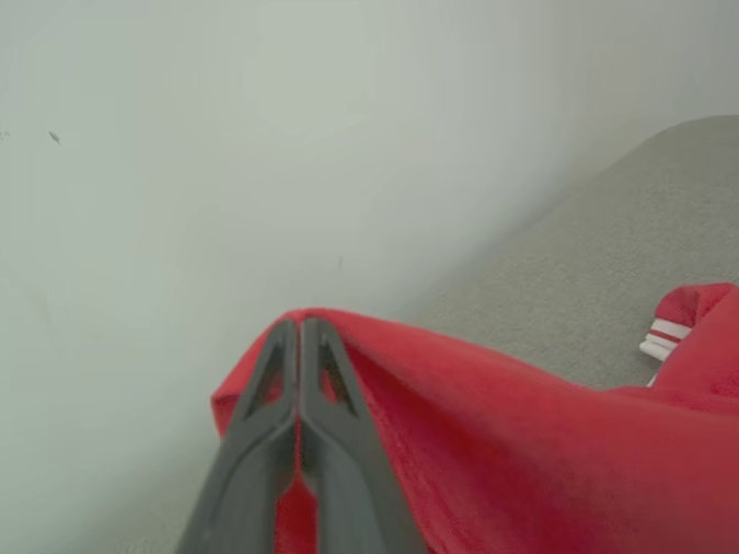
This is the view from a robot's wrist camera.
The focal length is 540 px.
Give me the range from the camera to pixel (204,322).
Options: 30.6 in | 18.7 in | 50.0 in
18.7 in
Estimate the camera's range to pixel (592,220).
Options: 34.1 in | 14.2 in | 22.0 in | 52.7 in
22.0 in
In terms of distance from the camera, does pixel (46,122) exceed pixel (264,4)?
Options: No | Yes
No
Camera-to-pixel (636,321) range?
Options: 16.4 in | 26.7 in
16.4 in
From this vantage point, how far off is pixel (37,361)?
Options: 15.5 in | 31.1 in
15.5 in
